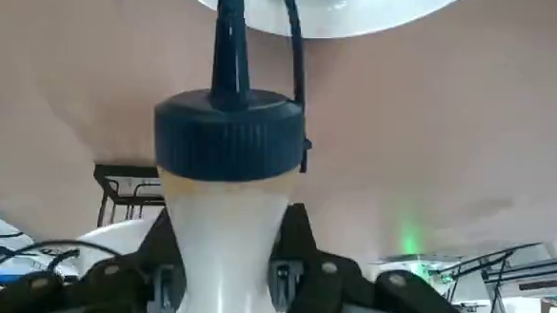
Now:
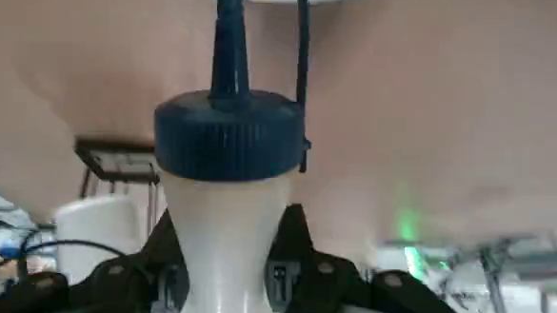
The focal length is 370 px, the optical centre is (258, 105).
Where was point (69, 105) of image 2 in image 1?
[92, 131]
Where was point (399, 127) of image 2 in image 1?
[406, 144]
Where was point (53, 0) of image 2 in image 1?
[92, 37]
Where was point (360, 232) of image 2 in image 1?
[363, 247]
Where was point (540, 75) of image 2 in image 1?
[536, 94]
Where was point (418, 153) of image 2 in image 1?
[423, 168]
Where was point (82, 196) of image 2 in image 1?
[98, 223]
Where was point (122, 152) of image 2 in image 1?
[138, 176]
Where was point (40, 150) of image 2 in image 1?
[55, 175]
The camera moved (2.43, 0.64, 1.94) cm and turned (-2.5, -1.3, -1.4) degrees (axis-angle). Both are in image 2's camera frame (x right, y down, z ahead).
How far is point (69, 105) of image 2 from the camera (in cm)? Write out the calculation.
In image 1: (92, 131)
Lens distortion: small
Corrected for the turn = (92, 131) rotated by (2.5, 1.3, 1.4) degrees = (102, 111)
Disparity in x = 102 - 69 = 33 px
Pixels from centre = 102 - 258 = -156 px
Depth = (focal length * move right - pixels from centre * move ahead) / disparity = (370 * 2.43 - (-156) * 1.94) / 33 = (899.1 - (-302.64)) / 33 = 1201.74 / 33 = 36.4 cm
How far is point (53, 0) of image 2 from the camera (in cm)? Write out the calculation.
In image 1: (92, 37)
Lens distortion: small
Corrected for the turn = (92, 37) rotated by (2.5, 1.3, 1.4) degrees = (102, 17)
Disparity in x = 102 - 53 = 49 px
Pixels from centre = 102 - 258 = -156 px
Depth = (focal length * move right - pixels from centre * move ahead) / disparity = (370 * 2.43 - (-156) * 1.94) / 49 = (899.1 - (-302.64)) / 49 = 1201.74 / 49 = 24.5 cm
